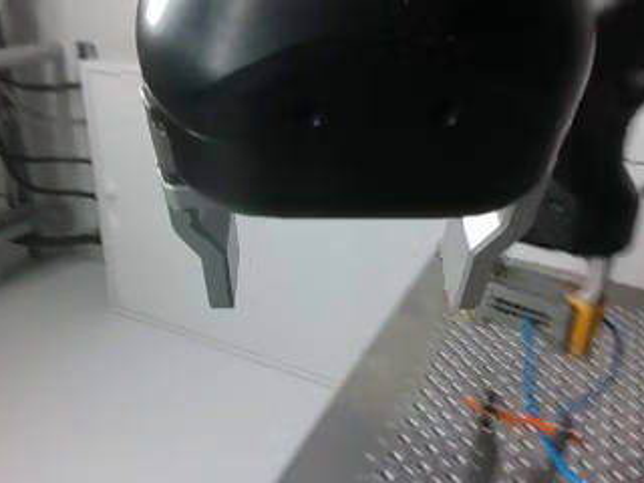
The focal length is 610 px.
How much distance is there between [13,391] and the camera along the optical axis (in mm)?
1467

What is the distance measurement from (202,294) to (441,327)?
1.126 m

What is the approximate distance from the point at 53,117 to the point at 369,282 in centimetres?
114.3

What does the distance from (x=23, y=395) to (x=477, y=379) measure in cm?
129.5

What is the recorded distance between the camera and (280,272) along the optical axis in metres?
1.488

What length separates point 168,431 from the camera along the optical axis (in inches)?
54.80

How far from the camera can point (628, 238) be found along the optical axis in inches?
12.02

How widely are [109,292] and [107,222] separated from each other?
24.2 centimetres

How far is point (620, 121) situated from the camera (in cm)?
28.2

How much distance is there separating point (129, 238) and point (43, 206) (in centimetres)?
52.8

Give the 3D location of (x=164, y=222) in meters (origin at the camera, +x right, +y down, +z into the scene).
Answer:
(-0.409, -0.050, 1.571)

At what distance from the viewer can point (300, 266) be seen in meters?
1.459

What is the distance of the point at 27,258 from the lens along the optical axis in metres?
2.057

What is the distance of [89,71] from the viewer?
1.479m

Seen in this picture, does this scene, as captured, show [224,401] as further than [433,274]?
Yes

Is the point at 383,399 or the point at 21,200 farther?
the point at 21,200

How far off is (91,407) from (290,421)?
47.9 centimetres

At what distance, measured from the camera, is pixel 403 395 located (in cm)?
49.2

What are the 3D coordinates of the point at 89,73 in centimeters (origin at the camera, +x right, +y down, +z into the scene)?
(-56.7, -41.0, 148.7)

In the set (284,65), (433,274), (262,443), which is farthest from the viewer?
(262,443)

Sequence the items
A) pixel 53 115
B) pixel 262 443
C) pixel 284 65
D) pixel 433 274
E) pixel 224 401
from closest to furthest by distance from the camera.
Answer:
pixel 284 65
pixel 433 274
pixel 262 443
pixel 224 401
pixel 53 115

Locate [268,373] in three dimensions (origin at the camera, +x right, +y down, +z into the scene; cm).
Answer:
(-14.2, 35.0, 160.8)
